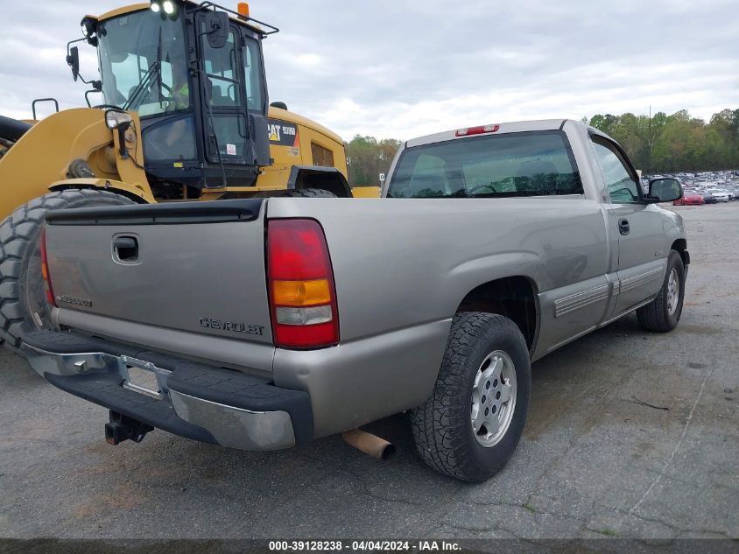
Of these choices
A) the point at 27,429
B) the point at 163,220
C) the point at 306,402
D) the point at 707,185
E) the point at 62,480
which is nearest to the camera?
the point at 306,402

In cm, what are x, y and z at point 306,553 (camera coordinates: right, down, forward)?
(-26, 114, 232)

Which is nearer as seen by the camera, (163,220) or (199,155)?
(163,220)

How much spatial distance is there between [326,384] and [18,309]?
3.23 meters

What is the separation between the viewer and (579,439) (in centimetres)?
321

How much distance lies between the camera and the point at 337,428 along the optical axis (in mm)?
2193

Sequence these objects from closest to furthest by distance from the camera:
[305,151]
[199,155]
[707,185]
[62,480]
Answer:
[62,480] → [199,155] → [305,151] → [707,185]

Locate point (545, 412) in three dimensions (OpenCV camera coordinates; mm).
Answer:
(1133, 872, 3618)

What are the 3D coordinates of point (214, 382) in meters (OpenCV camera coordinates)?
(-0.60, 0.40, 2.17)

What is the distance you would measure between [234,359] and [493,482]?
1466 millimetres

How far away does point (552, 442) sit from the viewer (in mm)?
3198

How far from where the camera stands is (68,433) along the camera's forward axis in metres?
3.54

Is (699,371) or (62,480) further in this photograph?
(699,371)

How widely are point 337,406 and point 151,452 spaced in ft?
5.61

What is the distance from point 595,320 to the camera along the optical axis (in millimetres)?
3968

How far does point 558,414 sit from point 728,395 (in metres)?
1.24

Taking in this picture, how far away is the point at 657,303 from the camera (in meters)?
5.23

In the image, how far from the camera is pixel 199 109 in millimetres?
6171

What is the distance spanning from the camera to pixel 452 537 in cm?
236

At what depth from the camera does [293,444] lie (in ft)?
6.73

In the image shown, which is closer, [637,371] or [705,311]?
[637,371]

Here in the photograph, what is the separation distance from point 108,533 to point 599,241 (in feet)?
10.9

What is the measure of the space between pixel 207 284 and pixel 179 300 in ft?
0.70
